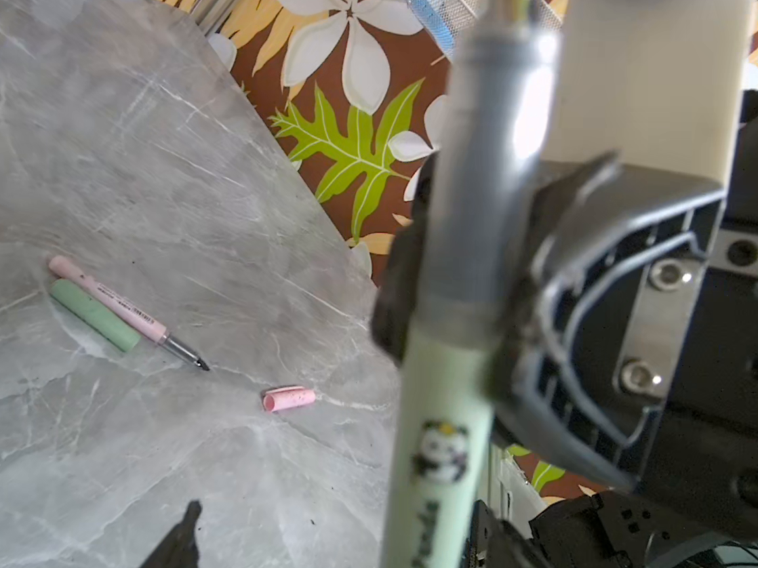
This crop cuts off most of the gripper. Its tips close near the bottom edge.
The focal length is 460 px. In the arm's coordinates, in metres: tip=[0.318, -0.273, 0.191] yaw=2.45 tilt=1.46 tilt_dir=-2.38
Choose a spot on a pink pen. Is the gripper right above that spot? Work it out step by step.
Pink pen: pixel (116, 308)
Where the gripper would land: (338, 555)
Offset right in the picture: about -0.037 m
Offset up in the picture: about 0.192 m
Picture right, in the arm's axes = (cos(yaw), sin(yaw)) = (cos(2.45), sin(2.45)) = (-0.770, 0.638)
Picture up, in the arm's axes = (-sin(yaw), cos(yaw)) = (-0.638, -0.770)
Move = offset right * picture right + offset up * picture up = -0.037 * (-0.770, 0.638) + 0.192 * (-0.638, -0.770) = (-0.094, -0.171) m
Goal = tip + move = (0.318, -0.273) + (-0.094, -0.171) = (0.224, -0.444) m
Distance to move = sqrt((-0.094)^2 + (-0.171)^2) = 0.195 m
Lined up (within 0.02 m)? 0.195 >= 0.02, so no
